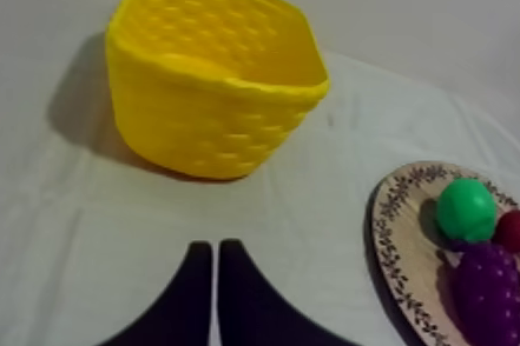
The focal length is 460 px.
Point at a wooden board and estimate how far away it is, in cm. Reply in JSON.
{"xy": [414, 255], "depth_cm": 40.0}
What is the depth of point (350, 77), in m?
0.649
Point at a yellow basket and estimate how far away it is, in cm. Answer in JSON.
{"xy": [180, 110], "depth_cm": 34.8}
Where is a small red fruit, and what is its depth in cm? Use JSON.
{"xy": [515, 227], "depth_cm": 42.1}
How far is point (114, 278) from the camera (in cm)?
31.5
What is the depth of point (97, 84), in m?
0.479
